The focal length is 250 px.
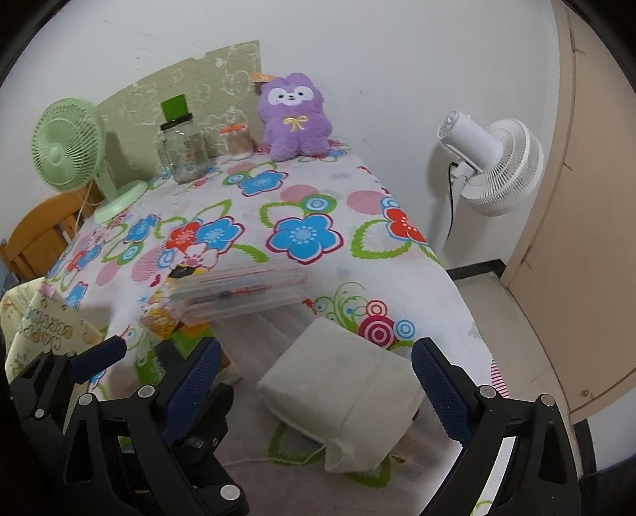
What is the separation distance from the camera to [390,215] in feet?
0.908

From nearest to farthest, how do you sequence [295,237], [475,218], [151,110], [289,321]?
[289,321], [295,237], [151,110], [475,218]

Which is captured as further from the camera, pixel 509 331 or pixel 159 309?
pixel 509 331

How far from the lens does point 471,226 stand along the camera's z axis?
0.845 metres

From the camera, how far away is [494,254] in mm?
994

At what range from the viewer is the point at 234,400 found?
0.476 ft

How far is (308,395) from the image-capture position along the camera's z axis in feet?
0.396

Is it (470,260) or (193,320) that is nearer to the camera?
(193,320)

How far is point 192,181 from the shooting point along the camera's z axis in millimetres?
436

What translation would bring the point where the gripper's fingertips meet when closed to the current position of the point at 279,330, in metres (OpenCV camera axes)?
(-0.029, 0.009, 0.053)

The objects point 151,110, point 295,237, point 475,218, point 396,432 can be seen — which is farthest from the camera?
point 475,218

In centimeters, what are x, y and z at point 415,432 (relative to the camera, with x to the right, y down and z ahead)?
(6.1, 9.9, 11.9)

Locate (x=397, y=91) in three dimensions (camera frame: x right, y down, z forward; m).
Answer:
(0.207, -0.460, 0.475)

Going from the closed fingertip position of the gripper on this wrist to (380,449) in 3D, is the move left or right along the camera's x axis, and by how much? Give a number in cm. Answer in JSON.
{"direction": "right", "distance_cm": 3.0}

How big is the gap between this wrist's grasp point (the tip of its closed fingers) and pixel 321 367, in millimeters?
19

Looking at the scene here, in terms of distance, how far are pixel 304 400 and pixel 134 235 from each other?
0.379 metres

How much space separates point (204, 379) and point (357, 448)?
0.078m

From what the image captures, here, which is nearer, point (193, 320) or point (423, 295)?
point (193, 320)

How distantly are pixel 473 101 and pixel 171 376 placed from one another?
2.820 ft

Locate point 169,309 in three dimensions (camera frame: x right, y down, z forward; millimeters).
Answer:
(-122, 31, 175)

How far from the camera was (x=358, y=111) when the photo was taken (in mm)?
511

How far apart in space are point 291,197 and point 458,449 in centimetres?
33.3

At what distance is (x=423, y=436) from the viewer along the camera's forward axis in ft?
0.379

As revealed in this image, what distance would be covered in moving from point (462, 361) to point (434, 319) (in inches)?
1.63

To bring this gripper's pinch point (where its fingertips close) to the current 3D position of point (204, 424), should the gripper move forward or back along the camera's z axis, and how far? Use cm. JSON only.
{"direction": "back", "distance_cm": 4.3}

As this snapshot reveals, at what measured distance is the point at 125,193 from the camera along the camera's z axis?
0.433 metres

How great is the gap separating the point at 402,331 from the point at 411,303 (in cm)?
2.8
